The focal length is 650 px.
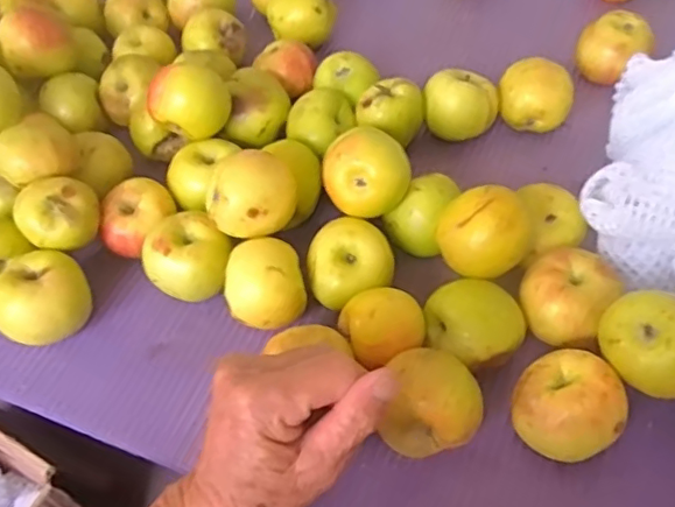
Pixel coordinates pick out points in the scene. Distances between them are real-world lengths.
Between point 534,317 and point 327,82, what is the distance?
278 mm

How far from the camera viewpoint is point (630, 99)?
18.89 inches

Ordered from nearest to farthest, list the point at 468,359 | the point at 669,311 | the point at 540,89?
the point at 669,311
the point at 468,359
the point at 540,89

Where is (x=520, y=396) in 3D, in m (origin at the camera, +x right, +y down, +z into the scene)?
(0.109, 0.085, 0.385)

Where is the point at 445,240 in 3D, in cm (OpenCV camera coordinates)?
(7.1, -0.8, 42.7)

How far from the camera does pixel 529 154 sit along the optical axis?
56.5 centimetres

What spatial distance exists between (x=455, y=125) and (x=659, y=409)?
27.2 cm

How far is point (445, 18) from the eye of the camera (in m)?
0.723

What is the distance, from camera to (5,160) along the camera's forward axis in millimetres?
468

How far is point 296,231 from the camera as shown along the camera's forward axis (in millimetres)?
509

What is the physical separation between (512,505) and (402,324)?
12.5 cm

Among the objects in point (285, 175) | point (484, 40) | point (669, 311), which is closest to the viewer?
point (669, 311)

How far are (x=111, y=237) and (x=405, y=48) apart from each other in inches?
14.87

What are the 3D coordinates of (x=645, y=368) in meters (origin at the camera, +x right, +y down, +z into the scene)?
(0.173, 0.065, 0.364)

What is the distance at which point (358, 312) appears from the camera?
41.7 centimetres

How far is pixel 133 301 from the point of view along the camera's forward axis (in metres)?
0.485

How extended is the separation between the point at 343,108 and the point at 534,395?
0.286 m

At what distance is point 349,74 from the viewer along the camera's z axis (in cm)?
56.7

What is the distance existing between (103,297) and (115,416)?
0.096 meters

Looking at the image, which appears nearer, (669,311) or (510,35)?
(669,311)

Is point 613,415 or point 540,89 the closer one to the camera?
point 613,415

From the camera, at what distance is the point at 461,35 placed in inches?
27.93

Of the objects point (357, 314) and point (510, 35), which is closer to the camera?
point (357, 314)
